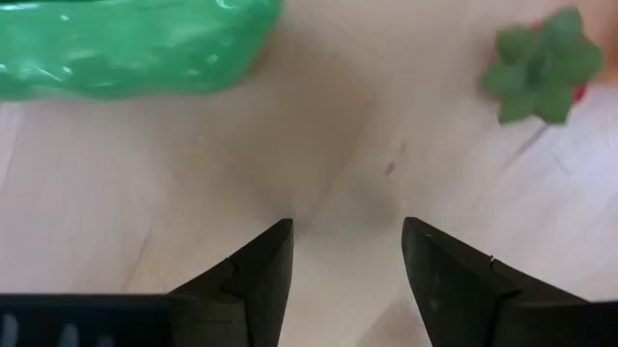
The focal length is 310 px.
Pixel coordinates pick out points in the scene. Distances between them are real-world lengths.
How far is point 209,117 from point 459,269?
0.08 metres

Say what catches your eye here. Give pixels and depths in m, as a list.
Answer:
- green pod (126, 48): 0.067 m

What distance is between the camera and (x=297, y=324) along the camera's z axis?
12.6 centimetres

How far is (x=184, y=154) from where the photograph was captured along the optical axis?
9.8 centimetres

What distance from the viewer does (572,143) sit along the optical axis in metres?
0.10

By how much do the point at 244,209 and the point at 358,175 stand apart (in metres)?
0.04

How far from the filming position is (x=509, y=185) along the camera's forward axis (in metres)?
0.11

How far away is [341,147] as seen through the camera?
10.0 cm

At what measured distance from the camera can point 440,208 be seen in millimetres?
111

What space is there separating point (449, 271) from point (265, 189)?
60mm

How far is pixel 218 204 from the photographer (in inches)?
4.11

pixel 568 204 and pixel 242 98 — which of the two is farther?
pixel 568 204

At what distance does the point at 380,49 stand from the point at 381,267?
77 mm

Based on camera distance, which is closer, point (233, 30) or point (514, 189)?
point (233, 30)

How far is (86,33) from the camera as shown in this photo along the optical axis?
6.5cm

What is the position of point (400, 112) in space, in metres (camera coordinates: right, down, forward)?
(0.027, -0.020, 0.097)

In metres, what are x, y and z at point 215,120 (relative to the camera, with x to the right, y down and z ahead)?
(-0.029, -0.017, 0.094)

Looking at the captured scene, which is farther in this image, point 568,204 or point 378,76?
point 568,204
